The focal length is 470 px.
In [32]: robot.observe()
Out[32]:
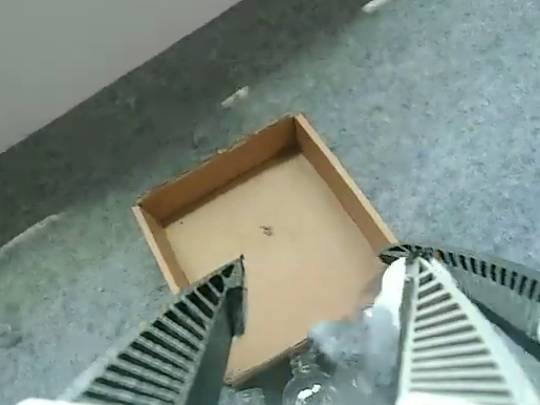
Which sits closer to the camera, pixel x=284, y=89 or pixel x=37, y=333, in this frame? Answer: Pixel x=37, y=333 is the nearer one.
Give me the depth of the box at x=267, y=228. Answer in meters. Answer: It's roughly 0.390 metres from the lens.
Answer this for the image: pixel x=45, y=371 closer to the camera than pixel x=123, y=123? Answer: Yes
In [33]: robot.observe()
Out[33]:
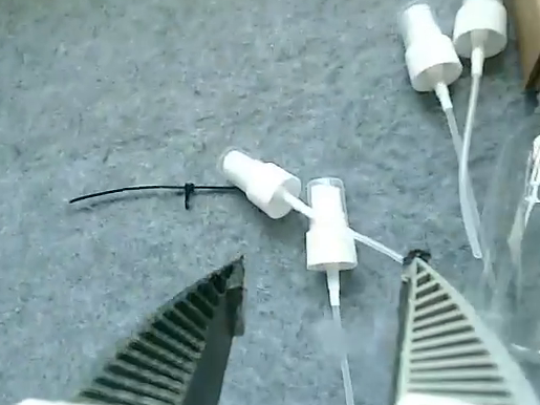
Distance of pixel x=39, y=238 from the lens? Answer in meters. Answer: The camera is 0.284 metres from pixel x=39, y=238.
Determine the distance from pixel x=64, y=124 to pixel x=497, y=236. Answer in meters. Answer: 0.255 metres or so.
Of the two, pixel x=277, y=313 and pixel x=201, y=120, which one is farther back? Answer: That would be pixel x=201, y=120.
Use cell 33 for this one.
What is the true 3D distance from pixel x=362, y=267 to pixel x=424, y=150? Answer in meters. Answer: About 0.063 metres.
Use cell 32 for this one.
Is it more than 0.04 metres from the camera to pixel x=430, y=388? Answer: Yes
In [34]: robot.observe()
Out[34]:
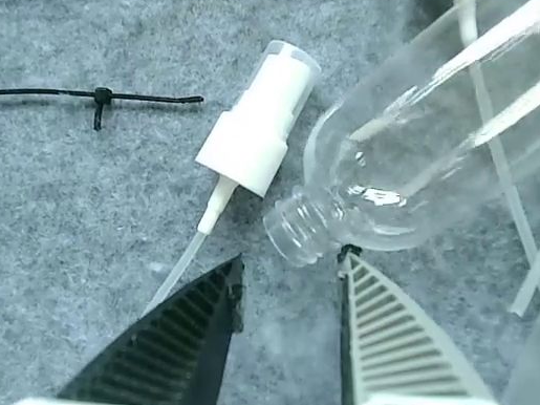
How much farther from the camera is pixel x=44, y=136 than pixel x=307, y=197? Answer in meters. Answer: Pixel x=44, y=136 is farther by 0.024 metres.
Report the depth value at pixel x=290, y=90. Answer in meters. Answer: About 0.136 metres from the camera.
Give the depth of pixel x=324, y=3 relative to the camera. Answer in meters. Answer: Somewhere near 0.149 metres.
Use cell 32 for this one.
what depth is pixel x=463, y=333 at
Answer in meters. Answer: Maybe 0.096 metres.
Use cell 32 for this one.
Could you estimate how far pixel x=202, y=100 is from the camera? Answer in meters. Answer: The camera is 0.449 metres from pixel x=202, y=100.
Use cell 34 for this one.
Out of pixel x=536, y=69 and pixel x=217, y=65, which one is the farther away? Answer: Farther: pixel x=217, y=65
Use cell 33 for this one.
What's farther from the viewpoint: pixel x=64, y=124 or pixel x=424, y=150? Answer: It would be pixel x=64, y=124.
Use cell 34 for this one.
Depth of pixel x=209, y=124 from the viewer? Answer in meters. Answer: That's 0.155 metres.
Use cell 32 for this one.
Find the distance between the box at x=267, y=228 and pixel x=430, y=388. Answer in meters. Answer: Just about 0.308 metres.
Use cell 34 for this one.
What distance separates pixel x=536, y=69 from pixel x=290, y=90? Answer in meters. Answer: Around 0.068 metres.
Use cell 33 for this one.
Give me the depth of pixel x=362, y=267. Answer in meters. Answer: Roughly 0.225 metres.
